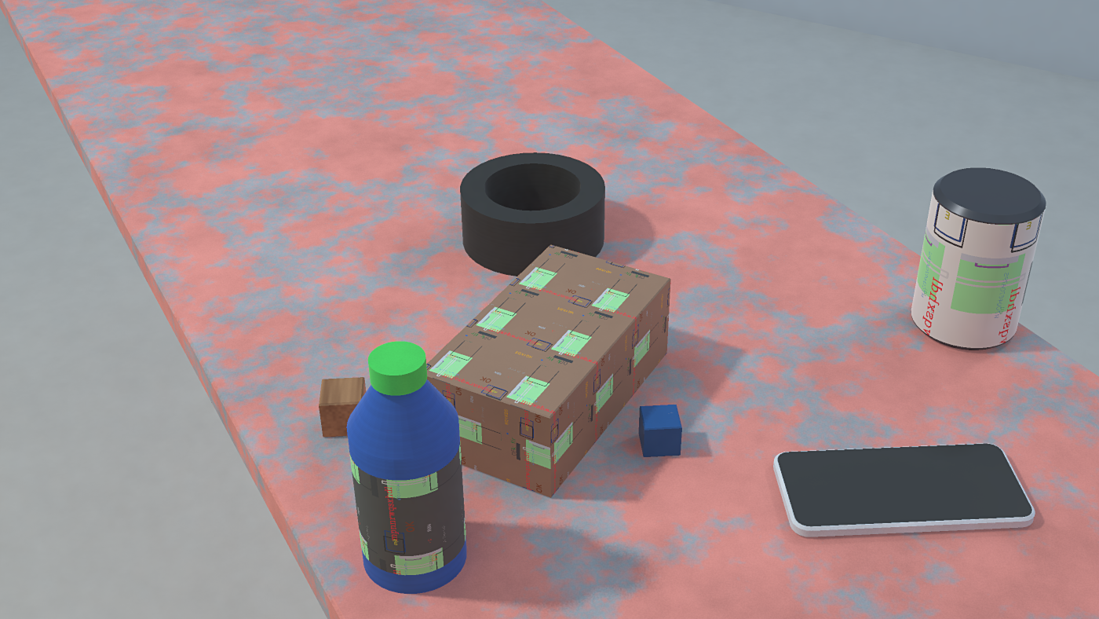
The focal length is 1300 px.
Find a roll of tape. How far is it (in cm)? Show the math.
Position in the image: (531, 189)
Opposite edges: (462, 217), (604, 210)
Size in pixels = sqrt((604 - 462)^2 + (217 - 210)^2) = 142 px
True size: about 10.9 cm
Distance = focal length * true size / size in pixels = 1300 * 10.9 / 142 = 99.8 cm
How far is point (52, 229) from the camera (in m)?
2.45
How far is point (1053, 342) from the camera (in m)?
2.13
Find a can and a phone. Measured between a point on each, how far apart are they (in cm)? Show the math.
Can: pixel (976, 258), depth: about 87.4 cm
Phone: pixel (901, 490), depth: about 78.9 cm
Offset across the image: about 16.2 cm
Depth offset = 87.4 - 78.9 = 8.5 cm
Distance = sqrt(offset across the image^2 + depth offset^2) = sqrt(16.2^2 + 8.5^2) = 18.3 cm
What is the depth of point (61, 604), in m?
1.68
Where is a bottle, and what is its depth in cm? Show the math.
Position in the image: (407, 474)
Opposite edges: (352, 471), (461, 463)
Size in pixels = sqrt((461 - 352)^2 + (471 - 463)^2) = 109 px
True size: about 5.8 cm
Distance = focal length * true size / size in pixels = 1300 * 5.8 / 109 = 69.2 cm
